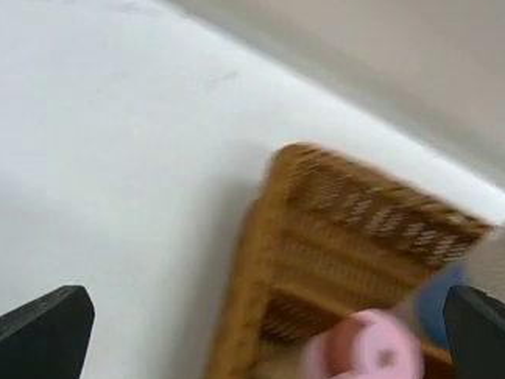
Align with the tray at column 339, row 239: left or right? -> My answer: right.
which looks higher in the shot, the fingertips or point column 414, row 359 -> The fingertips are higher in the shot.
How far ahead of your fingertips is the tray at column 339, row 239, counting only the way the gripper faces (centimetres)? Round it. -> Roughly 21 cm.
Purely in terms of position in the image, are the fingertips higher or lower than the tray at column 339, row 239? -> The fingertips are lower in the image.
